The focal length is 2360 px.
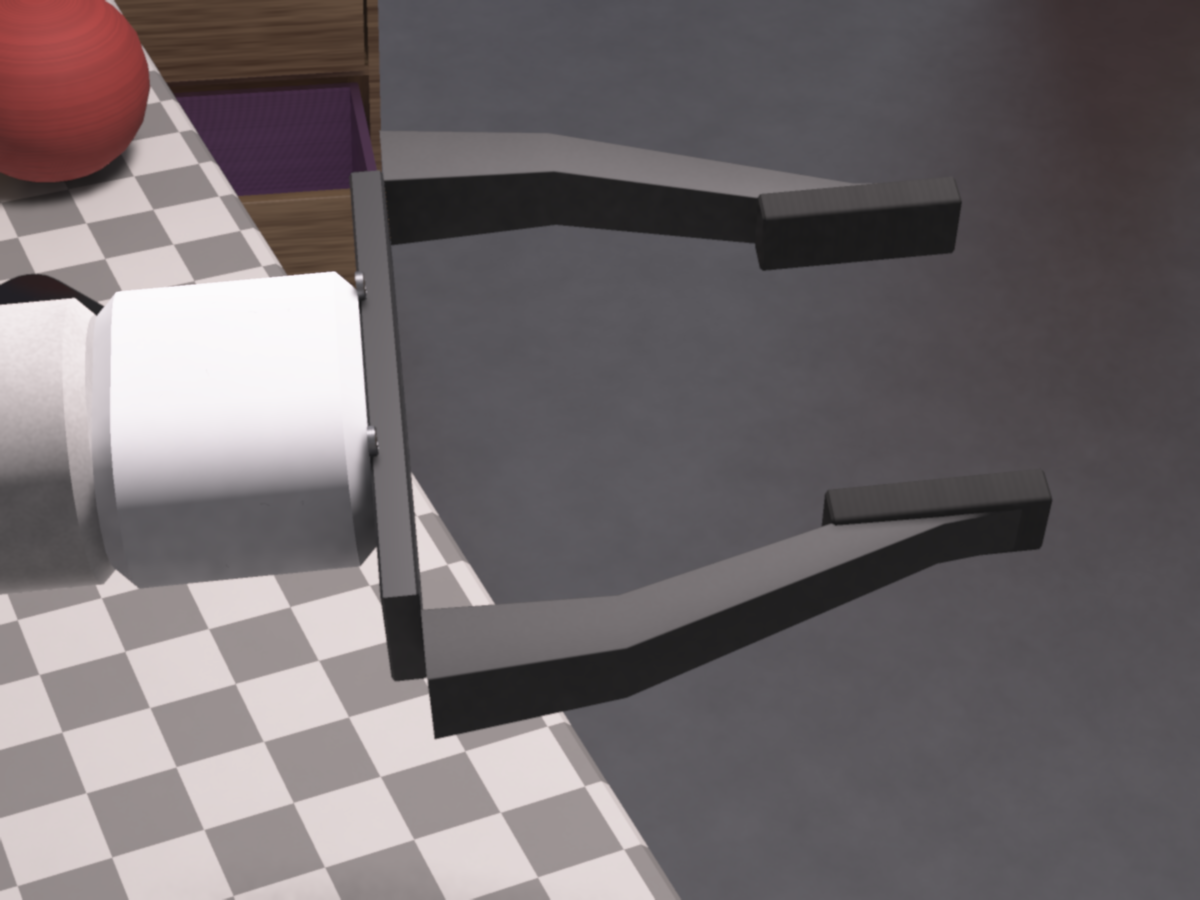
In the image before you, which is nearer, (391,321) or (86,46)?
(391,321)

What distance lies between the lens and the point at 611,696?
36.7 cm

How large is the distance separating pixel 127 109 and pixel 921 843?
3.796 feet

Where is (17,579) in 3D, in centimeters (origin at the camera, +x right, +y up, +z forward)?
(-9.4, -2.1, 38.2)

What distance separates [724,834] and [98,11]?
3.708ft

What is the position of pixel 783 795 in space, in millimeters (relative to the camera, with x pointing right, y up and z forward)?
(138, -260, 1778)

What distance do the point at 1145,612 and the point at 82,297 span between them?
4.657 feet

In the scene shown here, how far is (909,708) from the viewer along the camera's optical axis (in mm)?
1856

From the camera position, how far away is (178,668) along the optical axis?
1.889 feet

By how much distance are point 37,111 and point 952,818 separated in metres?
1.202

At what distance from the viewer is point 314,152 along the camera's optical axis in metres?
2.121

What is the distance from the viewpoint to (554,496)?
204.7cm

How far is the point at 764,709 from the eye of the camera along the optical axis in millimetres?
1849

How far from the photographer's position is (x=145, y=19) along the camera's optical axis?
77.52 inches

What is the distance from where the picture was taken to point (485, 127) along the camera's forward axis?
2535 millimetres

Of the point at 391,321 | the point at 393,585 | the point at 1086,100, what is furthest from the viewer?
the point at 1086,100

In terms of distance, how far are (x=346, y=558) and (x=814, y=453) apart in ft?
5.712

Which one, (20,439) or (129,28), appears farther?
(129,28)

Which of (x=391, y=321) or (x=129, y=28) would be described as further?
(x=129, y=28)

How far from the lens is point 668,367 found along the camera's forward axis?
2203mm

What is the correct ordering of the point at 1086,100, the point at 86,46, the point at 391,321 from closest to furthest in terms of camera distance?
1. the point at 391,321
2. the point at 86,46
3. the point at 1086,100

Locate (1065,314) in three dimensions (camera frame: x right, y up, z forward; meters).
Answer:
(0.453, 0.132, 2.296)

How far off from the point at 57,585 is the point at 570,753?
0.196 meters
